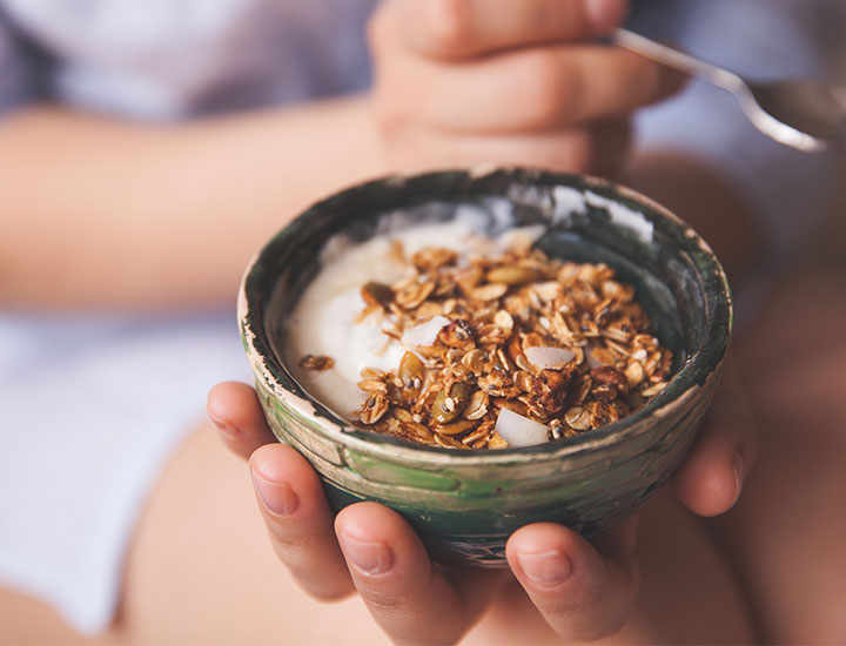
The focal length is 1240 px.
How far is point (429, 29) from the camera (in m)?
0.397
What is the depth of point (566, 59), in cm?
40.2
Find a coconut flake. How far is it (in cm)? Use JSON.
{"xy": [519, 429], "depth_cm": 28.8}
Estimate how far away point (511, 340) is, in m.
0.311
